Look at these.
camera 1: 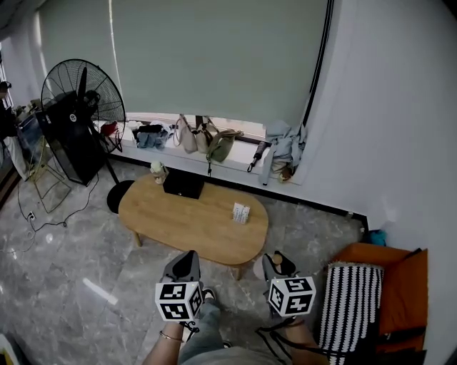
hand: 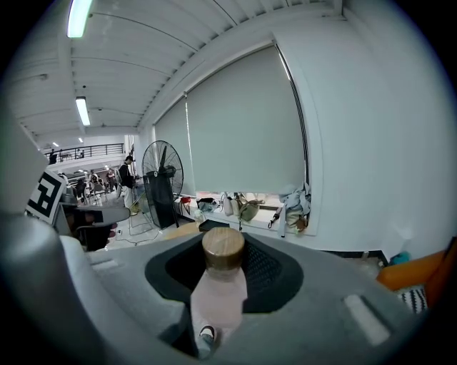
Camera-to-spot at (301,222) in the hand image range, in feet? 2.7 feet.
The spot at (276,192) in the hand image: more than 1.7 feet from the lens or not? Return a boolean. True
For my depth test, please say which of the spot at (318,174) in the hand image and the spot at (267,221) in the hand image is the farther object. The spot at (267,221) in the hand image.
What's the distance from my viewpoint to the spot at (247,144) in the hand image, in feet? 4.3 feet.
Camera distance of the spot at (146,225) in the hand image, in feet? 6.4 feet.
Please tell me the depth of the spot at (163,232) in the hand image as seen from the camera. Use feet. 5.6 feet.
